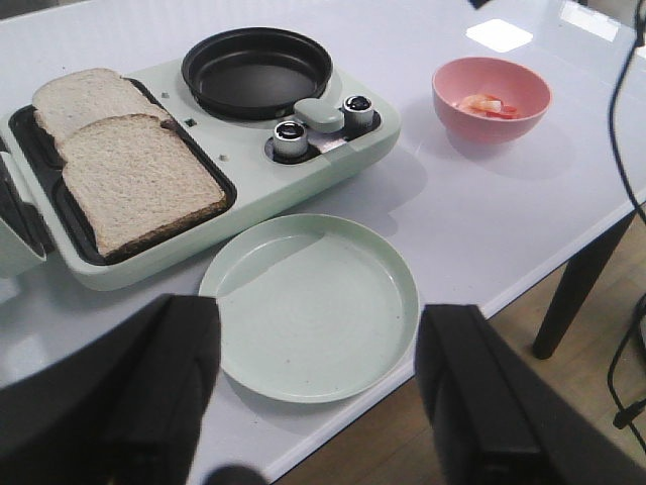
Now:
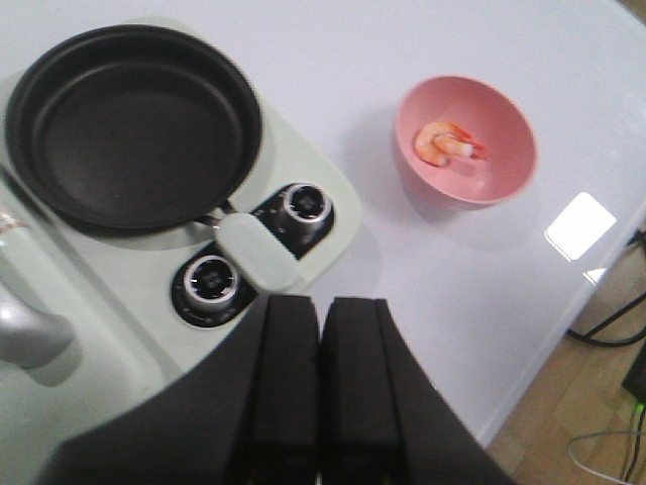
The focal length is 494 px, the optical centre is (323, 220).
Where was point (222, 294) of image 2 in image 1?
[295, 137]
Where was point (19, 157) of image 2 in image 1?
[188, 79]
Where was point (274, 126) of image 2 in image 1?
[344, 80]
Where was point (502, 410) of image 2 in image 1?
[527, 274]
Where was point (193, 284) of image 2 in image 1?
[278, 132]
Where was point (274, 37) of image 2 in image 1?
[356, 61]
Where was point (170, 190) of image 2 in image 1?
[271, 105]
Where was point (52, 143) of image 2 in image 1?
[206, 85]
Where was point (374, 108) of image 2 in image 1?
[429, 96]
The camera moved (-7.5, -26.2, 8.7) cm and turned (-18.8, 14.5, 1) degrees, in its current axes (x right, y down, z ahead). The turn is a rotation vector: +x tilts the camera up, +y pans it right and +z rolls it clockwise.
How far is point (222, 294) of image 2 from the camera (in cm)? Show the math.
In image 1: (295, 137)
Lens distortion: small
With the camera's turn undone = (295, 137) rotated by (18.8, -14.5, -1) degrees = (148, -55)
Parallax in y = -55 - 294 = -349 px
Pixels from centre = -55 - 220 = -275 px
Depth = (focal length * move down - pixels from centre * move ahead) / parallax = (494 * (-26.2) - (-275) * 8.7) / (-349) = (-12942.8 - (-2392.5)) / (-349) = -10550.3 / (-349) = 30.2 cm
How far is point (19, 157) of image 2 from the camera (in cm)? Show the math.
In image 1: (188, 79)
Lens distortion: small
With the camera's turn undone = (188, 79) rotated by (18.8, -14.5, -1) degrees = (-7, -152)
Parallax in y = -152 - 157 = -309 px
Pixels from centre = -152 - 220 = -372 px
Depth = (focal length * move down - pixels from centre * move ahead) / parallax = (494 * (-26.2) - (-372) * 8.7) / (-309) = (-12942.8 - (-3236.4)) / (-309) = -9706.4 / (-309) = 31.4 cm
